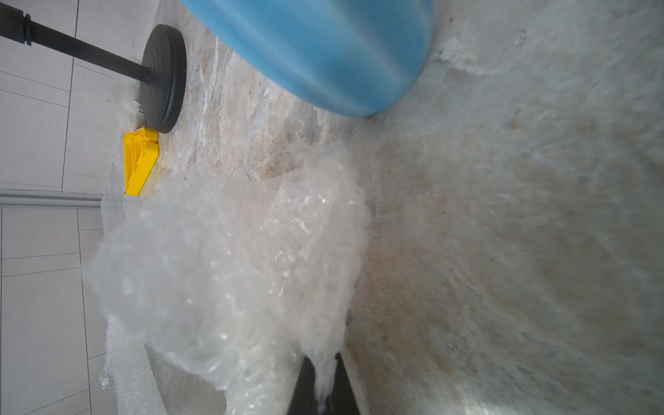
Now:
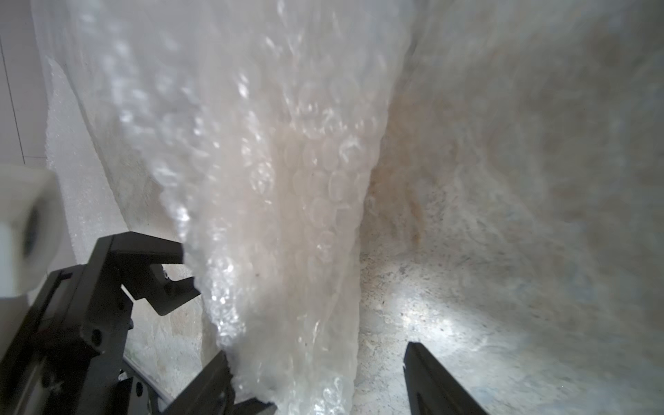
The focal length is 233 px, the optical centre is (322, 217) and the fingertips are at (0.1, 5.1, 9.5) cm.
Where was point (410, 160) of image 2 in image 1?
[413, 308]
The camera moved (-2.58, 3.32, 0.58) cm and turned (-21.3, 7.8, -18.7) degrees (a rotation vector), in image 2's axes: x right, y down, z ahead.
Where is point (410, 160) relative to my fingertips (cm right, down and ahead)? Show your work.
In image 1: (413, 308)
Lens distortion: small, but non-square pixels can throw off triangulation
Estimated depth ≈ 11.8 cm
Right of the camera ≈ 4.5 cm
Down from the camera ≈ -2.7 cm
From the fingertips = (right, down, depth) - fingertips = (4.5, -2.7, 11.8) - (0.1, 5.1, 9.5) = (4.4, -7.8, 2.3) cm
Between the fingers? no
